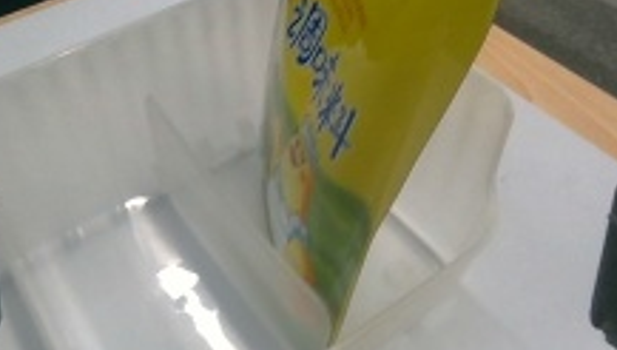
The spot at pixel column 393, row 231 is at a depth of 29.4 centimetres.
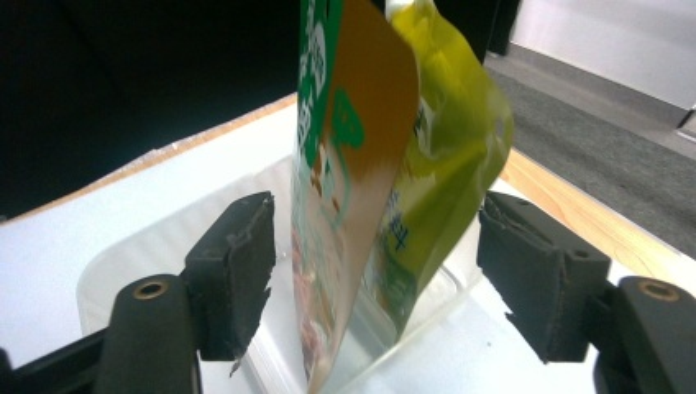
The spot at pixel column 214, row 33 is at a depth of 108.8 centimetres.
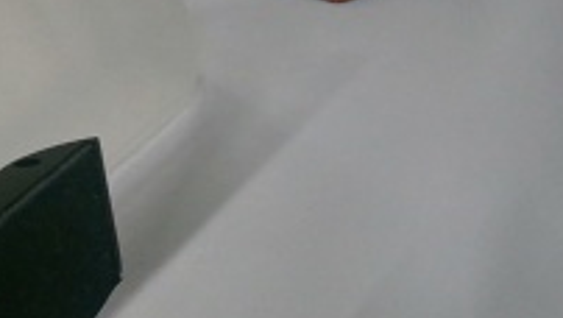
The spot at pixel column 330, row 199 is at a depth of 17.7 centimetres.
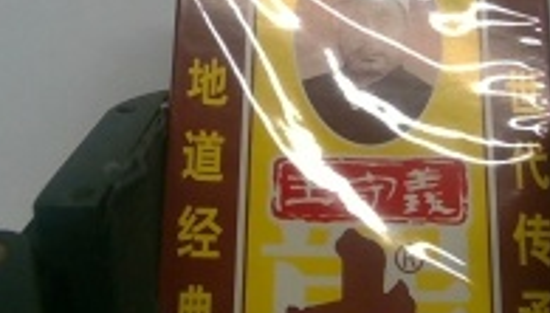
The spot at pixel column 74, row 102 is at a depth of 14.6 centimetres.
